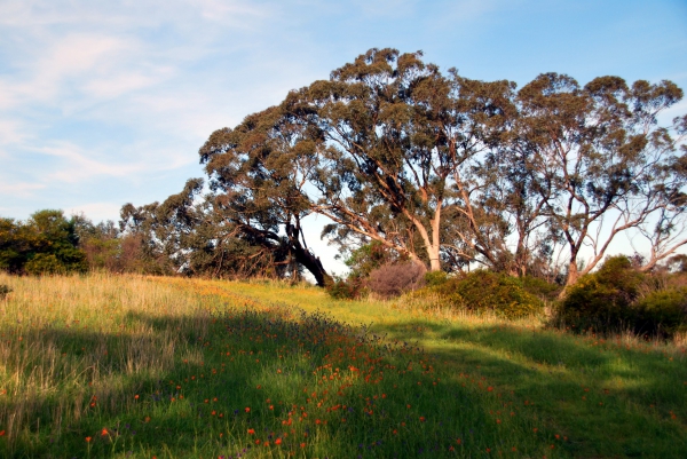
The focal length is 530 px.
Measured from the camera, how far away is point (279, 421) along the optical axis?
16.7 feet

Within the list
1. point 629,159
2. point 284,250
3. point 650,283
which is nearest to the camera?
point 650,283

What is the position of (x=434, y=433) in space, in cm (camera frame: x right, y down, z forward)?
(84, 188, 486)

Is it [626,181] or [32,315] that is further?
[626,181]

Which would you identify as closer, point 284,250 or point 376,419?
point 376,419

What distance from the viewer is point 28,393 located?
5102mm

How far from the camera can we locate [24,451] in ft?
13.8

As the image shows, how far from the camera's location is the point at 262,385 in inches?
241

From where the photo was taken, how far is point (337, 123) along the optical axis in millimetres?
30953

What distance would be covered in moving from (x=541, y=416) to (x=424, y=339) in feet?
18.4

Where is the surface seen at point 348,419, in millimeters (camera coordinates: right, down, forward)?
(51, 1869, 5184)

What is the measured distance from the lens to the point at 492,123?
1209 inches

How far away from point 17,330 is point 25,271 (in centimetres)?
1307

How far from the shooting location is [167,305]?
1135 centimetres

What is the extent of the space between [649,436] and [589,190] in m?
26.8

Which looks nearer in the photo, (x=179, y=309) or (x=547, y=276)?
(x=179, y=309)

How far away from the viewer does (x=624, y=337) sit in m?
11.4

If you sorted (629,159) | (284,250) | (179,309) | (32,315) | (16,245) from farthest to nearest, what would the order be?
(284,250), (629,159), (16,245), (179,309), (32,315)

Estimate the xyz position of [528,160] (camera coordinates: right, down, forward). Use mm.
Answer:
(10942, -4065, 31188)

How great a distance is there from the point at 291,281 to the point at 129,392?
94.7 feet

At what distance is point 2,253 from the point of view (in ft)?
62.6

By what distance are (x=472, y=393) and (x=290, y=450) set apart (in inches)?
111

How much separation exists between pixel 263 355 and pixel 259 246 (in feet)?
87.5
